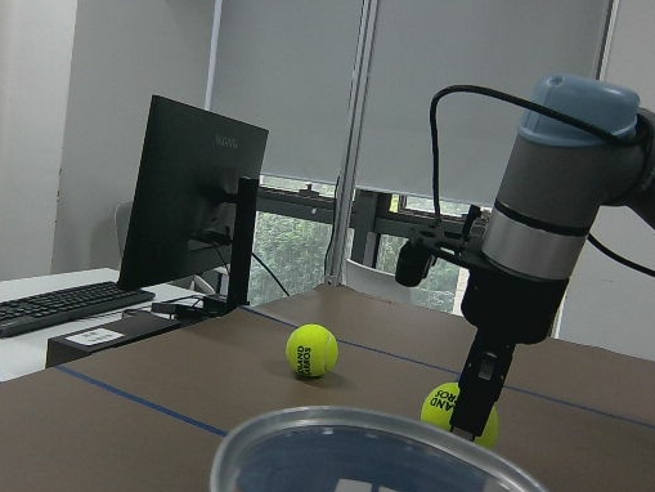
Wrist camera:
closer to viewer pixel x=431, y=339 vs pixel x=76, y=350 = pixel x=76, y=350
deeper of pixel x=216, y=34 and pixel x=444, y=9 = pixel x=216, y=34
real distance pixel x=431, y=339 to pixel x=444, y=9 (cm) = 178.2
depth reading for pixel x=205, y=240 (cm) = 116.9
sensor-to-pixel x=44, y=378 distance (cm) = 64.5
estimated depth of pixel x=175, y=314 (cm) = 115.4
